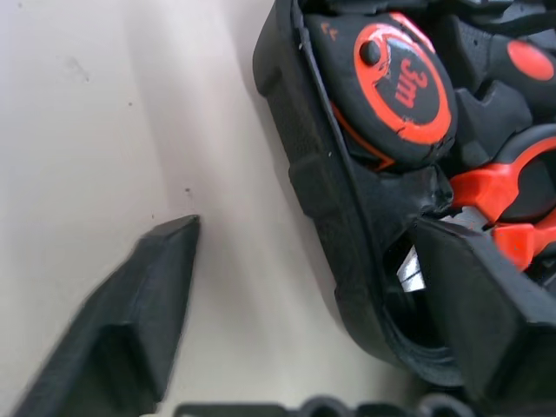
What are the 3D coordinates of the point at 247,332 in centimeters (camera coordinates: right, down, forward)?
(-1.0, 3.8, 10.4)

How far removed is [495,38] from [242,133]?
0.379ft

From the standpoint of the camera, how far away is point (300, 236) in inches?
4.64

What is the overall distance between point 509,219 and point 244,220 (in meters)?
0.10

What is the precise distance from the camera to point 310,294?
116 mm

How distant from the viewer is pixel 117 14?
0.10 metres

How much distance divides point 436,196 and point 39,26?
0.429 ft

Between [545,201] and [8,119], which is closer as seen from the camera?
[8,119]

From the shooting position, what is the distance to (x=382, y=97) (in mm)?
102

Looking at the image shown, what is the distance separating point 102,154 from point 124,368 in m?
0.06

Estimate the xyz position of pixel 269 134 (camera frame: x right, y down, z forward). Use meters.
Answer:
(-0.003, -0.026, 0.121)

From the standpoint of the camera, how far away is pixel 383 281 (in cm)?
10.1

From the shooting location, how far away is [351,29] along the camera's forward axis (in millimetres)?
102

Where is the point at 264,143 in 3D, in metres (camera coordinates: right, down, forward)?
(-0.005, -0.023, 0.119)

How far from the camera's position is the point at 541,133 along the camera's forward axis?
13.1 cm

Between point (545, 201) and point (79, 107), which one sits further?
point (545, 201)

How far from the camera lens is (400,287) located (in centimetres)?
10.6

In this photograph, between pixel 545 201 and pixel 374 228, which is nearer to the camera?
pixel 374 228

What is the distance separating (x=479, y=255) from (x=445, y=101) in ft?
0.21

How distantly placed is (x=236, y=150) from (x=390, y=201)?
0.05 metres

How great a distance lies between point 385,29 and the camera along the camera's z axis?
109 mm
